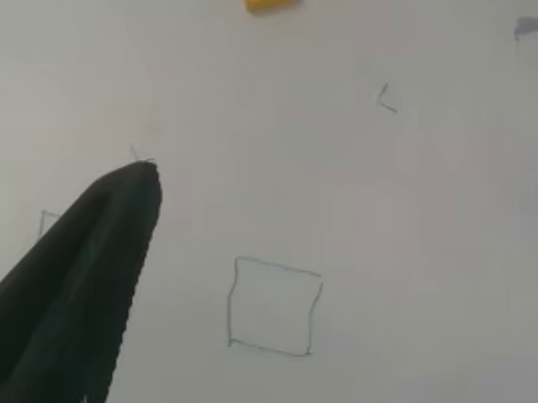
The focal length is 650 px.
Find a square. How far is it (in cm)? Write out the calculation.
Position in the image: (276, 291)
Edge pixels: (265, 350), (280, 265)
Size in pixels = √((280 - 265)² + (350 - 265)²) = 86 px
Physical size ≈ 4.8 cm
Distance = focal length · physical size / size in pixels = 650 · 4.8 / 86 = 36.3 cm
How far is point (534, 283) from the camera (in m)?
0.384
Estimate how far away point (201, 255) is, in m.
0.368
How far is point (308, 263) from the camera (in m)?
0.373
